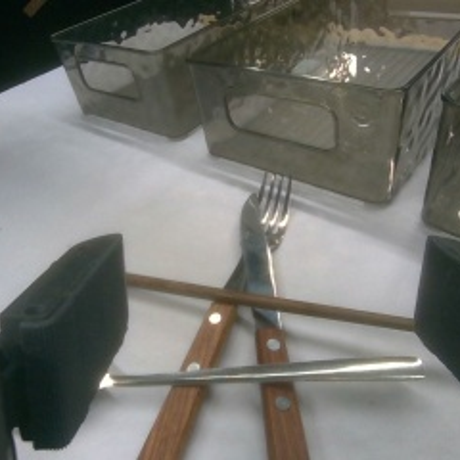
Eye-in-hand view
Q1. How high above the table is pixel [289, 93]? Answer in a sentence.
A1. It's 67 millimetres up.

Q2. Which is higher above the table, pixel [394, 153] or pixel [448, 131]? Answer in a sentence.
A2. Pixel [448, 131] is higher.

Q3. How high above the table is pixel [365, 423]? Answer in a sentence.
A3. Its height is 0 millimetres.

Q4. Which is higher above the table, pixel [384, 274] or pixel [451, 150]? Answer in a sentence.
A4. It's pixel [451, 150].

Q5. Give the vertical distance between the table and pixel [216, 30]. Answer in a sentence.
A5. It's 72 millimetres up.

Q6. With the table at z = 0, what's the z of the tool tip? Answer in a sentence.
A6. The drop is 94 millimetres.

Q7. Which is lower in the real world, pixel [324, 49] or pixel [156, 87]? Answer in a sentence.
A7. Pixel [324, 49] is lower.

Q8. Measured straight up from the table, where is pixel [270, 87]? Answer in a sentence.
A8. Its height is 68 millimetres.

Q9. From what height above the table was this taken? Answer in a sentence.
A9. The camera is at 174 millimetres.

